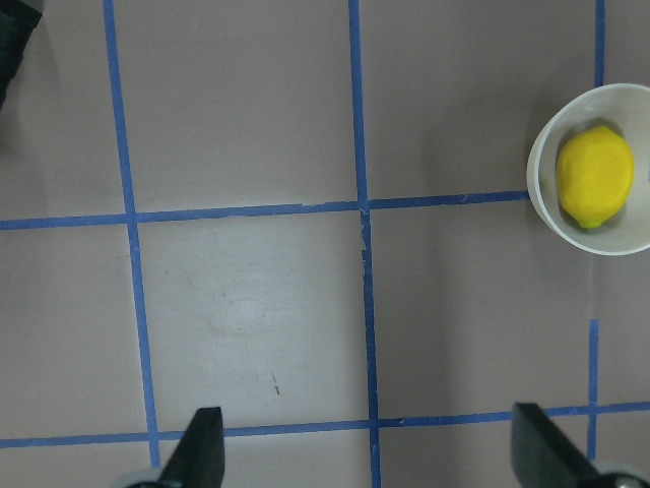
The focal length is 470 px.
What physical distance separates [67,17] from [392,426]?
21.20 inches

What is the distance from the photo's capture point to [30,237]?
1.603 ft

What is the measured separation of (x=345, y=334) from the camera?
19.89 inches

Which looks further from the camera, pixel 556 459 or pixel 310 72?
pixel 310 72

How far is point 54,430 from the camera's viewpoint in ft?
1.692

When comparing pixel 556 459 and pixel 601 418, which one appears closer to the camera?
pixel 556 459

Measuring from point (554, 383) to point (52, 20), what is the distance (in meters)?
0.641

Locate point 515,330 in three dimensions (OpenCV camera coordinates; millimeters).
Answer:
(202, 91, 507)

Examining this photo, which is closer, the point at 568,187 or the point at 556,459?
the point at 556,459

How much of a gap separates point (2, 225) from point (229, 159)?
246mm

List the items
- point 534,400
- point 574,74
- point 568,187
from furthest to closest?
point 534,400, point 574,74, point 568,187

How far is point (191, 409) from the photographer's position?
0.514m

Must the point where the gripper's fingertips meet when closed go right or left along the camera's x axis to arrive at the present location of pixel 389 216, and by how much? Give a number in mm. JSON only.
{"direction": "right", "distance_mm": 52}

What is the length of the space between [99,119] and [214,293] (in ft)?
0.691

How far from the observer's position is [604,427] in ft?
1.709

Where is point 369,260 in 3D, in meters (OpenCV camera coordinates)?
(0.044, 0.016, 0.496)

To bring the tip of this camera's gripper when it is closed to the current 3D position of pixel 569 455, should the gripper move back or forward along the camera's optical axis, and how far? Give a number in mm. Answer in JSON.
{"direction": "back", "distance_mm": 48}

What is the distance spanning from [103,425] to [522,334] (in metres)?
0.467

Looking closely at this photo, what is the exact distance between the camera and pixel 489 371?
512mm

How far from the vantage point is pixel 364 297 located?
1.641 feet

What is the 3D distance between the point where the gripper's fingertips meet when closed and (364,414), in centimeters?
37.9

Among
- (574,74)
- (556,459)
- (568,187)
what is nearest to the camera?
(556,459)

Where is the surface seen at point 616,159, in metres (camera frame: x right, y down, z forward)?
(0.264, -0.079, 0.429)

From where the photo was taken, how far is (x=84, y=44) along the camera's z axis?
46.5 centimetres

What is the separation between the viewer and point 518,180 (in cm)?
48.8

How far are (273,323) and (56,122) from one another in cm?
30.1

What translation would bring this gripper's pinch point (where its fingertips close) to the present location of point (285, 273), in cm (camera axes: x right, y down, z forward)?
(-5.6, -2.8, 33.6)
